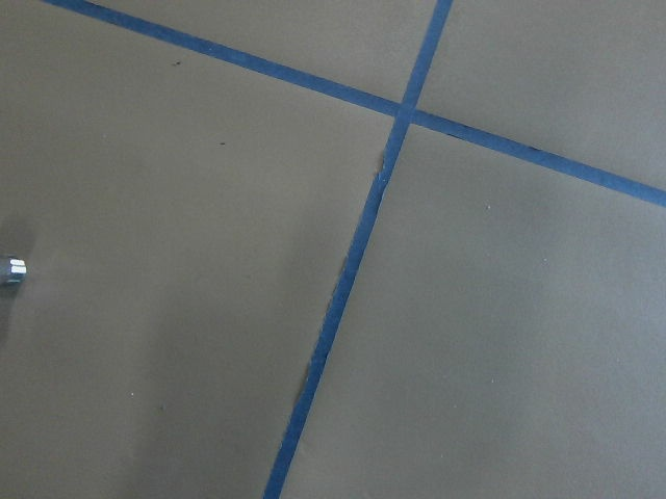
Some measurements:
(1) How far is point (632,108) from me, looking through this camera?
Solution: 12.7 inches.
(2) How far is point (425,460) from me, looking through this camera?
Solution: 11.9 inches.
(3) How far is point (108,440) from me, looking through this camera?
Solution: 12.1 inches.
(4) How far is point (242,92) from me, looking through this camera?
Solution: 12.9 inches.
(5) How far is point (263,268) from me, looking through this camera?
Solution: 12.4 inches.
